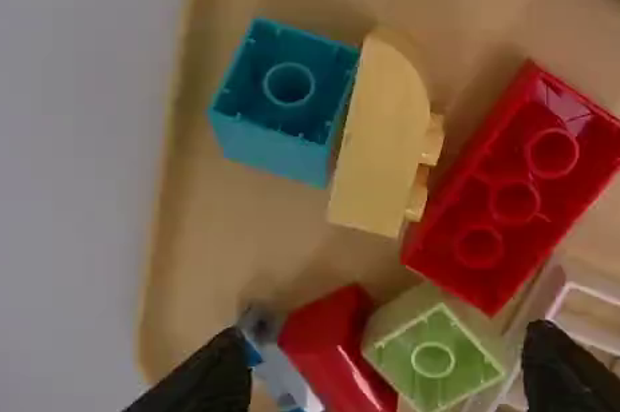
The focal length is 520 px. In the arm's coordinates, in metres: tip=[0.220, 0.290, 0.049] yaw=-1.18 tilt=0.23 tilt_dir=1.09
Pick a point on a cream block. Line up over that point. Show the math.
Cream block: at (376, 145)
Spot straight below the gripper: (415, 233)
Error right in the picture ≈ -0.009 m
Error up in the picture ≈ 0.028 m
Picture right, in the arm's axes = (cos(yaw), sin(yaw)) = (cos(-1.18), sin(-1.18)) = (0.381, -0.925)
Picture up, in the arm's axes = (-sin(yaw), cos(yaw)) = (0.925, 0.381)
Move = error right × picture right + error up × picture up = -0.009 × (0.381, -0.925) + 0.028 × (0.925, 0.381) = (0.022, 0.019) m
Target = tip + move = (0.220, 0.290) + (0.022, 0.019) = (0.242, 0.309) m
Length of the move = √(0.022² + 0.019²) = 0.029 m
Already lined up (within 0.02 m)? 0.029 ≥ 0.02, so no
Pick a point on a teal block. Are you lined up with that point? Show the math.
Teal block: at (268, 149)
Spot straight below the gripper: (415, 233)
Error right in the picture ≈ -0.039 m
Error up in the picture ≈ 0.024 m
Picture right, in the arm's axes = (cos(yaw), sin(yaw)) = (cos(-1.18), sin(-1.18)) = (0.381, -0.925)
Picture up, in the arm's axes = (-sin(yaw), cos(yaw)) = (0.925, 0.381)
Move = error right × picture right + error up × picture up = -0.039 × (0.381, -0.925) + 0.024 × (0.925, 0.381) = (0.007, 0.045) m
Target = tip + move = (0.220, 0.290) + (0.007, 0.045) = (0.227, 0.335) m
Length of the move = √(0.007² + 0.045²) = 0.046 m
Lined up (within 0.02 m)? 0.046 ≥ 0.02, so no
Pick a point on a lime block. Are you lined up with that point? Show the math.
Lime block: at (434, 351)
Spot straight below the gripper: (415, 233)
Error right in the picture ≈ 0.006 m
Error up in the picture ≈ -0.043 m
Picture right, in the arm's axes = (cos(yaw), sin(yaw)) = (cos(-1.18), sin(-1.18)) = (0.381, -0.925)
Picture up, in the arm's axes = (-sin(yaw), cos(yaw)) = (0.925, 0.381)
Move = error right × picture right + error up × picture up = 0.006 × (0.381, -0.925) + (-0.043) × (0.925, 0.381) = (-0.037, -0.022) m
Target = tip + move = (0.220, 0.290) + (-0.037, -0.022) = (0.183, 0.268) m
Length of the move = √((-0.037)² + (-0.022)²) = 0.043 m
Lined up (within 0.02 m)? 0.043 ≥ 0.02, so no
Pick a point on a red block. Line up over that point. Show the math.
Red block: at (521, 190)
Spot straight below the gripper: (415, 233)
Error right in the picture ≈ 0.029 m
Error up in the picture ≈ 0.012 m
Picture right, in the arm's axes = (cos(yaw), sin(yaw)) = (cos(-1.18), sin(-1.18)) = (0.381, -0.925)
Picture up, in the arm's axes = (-sin(yaw), cos(yaw)) = (0.925, 0.381)
Move = error right × picture right + error up × picture up = 0.029 × (0.381, -0.925) + 0.012 × (0.925, 0.381) = (0.022, -0.022) m
Target = tip + move = (0.220, 0.290) + (0.022, -0.022) = (0.242, 0.268) m
Length of the move = √(0.022² + (-0.022)²) = 0.031 m
Already lined up (within 0.02 m)? 0.031 ≥ 0.02, so no
